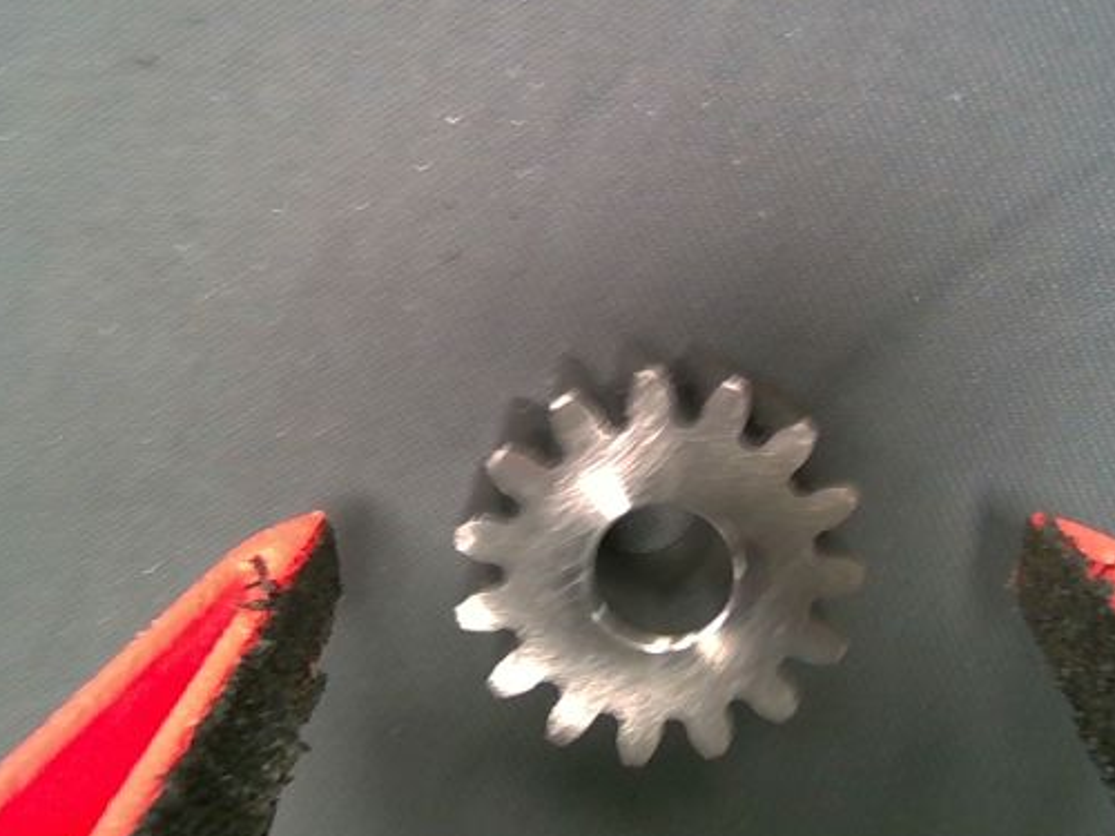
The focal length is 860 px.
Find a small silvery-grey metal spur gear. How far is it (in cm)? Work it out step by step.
Pixel: (609, 667)
Edge pixels: (565, 396), (733, 700)
Span in the image = √((733 − 565)² + (700 − 396)²) = 347 px
True span ≈ 3.6 cm
Depth = focal length × true span ÷ span in the image = 860 × 3.6 ÷ 347 = 8.9 cm
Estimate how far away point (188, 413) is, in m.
0.103
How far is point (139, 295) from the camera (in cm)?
10.1
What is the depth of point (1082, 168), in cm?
10.3
